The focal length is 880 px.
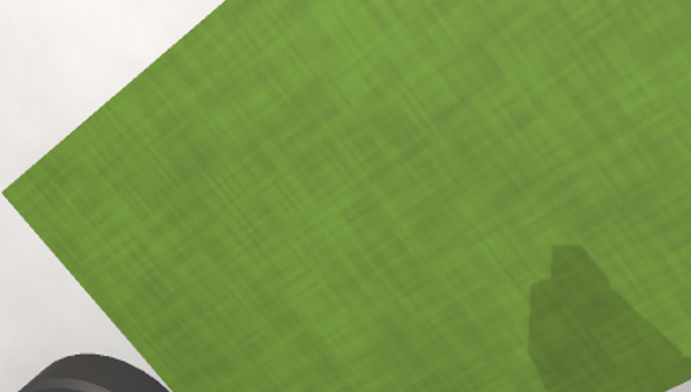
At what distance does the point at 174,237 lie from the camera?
1.257ft

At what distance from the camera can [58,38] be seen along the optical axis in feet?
1.201

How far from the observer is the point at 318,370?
0.385 meters

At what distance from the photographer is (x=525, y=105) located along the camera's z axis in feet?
1.002

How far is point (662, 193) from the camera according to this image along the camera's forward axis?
300mm
